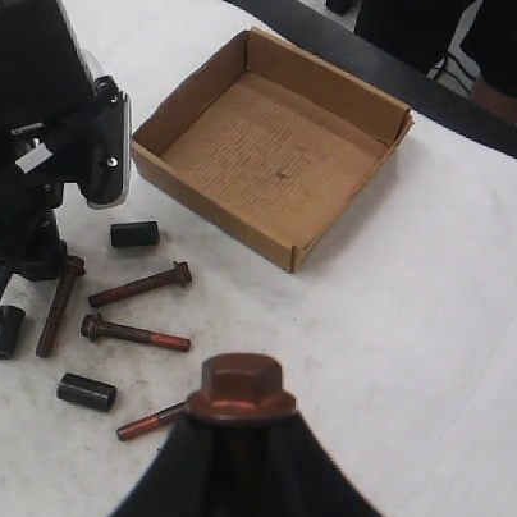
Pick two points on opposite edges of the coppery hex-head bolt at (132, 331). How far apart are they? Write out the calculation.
Actual size ~ 7.0 cm
Edge pixels: (82, 326), (184, 338)
Apparent size = sqrt((184 - 82)**2 + (338 - 326)**2) = 103 px
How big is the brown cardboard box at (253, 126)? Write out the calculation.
Actual size ~ 16.1 cm
Edge pixels: (185, 81), (354, 194)
Apparent size = sqrt((354 - 185)**2 + (194 - 81)**2) = 203 px
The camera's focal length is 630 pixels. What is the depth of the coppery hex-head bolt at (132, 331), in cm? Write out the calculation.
Distance = focal length * actual size / apparent size = 630 * 7.0 / 103 = 42.8 cm
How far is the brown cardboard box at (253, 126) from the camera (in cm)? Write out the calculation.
Distance = focal length * actual size / apparent size = 630 * 16.1 / 203 = 50.0 cm
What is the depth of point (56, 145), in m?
0.34
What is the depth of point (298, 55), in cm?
50.7
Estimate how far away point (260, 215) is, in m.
0.48
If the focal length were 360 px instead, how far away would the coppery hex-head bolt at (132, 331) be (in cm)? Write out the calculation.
Distance = focal length * actual size / apparent size = 360 * 7.0 / 103 = 24.5 cm
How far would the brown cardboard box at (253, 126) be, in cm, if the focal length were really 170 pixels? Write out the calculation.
Distance = focal length * actual size / apparent size = 170 * 16.1 / 203 = 13.5 cm
